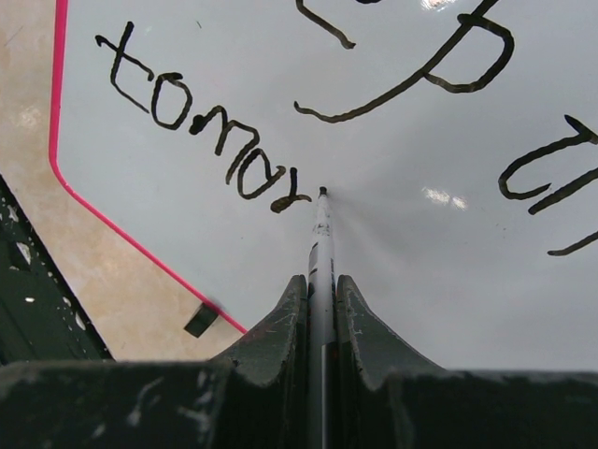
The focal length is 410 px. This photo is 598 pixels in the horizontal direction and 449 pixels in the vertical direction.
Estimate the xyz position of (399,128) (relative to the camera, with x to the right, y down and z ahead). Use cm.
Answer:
(3.9, -3.7, 15.5)

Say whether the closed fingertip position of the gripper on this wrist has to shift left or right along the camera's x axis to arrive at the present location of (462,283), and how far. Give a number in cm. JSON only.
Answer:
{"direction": "right", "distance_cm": 6.6}

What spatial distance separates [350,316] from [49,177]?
0.304 metres

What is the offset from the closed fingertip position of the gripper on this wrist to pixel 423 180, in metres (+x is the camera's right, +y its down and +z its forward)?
(0.041, -0.040, 0.014)

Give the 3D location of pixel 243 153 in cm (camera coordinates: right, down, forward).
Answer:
(-2.7, -3.4, 20.1)

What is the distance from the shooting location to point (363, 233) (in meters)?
0.194

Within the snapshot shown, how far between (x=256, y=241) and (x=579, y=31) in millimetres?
176

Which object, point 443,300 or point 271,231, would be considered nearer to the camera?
point 443,300

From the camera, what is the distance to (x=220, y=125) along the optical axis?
19.7cm

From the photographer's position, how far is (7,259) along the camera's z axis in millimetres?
321

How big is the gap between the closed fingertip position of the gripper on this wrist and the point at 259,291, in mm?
119

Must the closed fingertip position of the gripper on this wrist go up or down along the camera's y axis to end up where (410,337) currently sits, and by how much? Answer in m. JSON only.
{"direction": "down", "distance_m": 0.042}

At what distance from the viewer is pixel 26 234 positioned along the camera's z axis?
1.055ft

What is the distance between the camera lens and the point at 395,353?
75 mm

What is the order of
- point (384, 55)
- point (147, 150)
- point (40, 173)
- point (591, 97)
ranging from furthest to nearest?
point (40, 173) → point (147, 150) → point (384, 55) → point (591, 97)

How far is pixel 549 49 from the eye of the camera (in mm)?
116

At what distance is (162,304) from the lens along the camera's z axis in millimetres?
325

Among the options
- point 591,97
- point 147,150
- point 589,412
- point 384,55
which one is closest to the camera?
point 589,412

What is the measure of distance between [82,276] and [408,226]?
262mm

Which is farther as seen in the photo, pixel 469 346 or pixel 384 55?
pixel 469 346

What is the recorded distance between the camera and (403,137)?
156mm

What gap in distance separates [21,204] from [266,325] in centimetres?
30.5

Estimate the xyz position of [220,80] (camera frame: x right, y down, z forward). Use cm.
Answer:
(-3.4, -6.3, 18.2)

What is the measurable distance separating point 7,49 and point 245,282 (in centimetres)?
24.9

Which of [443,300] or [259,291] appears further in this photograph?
[259,291]

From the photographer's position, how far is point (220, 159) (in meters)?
0.211

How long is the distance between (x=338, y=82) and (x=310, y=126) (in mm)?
24
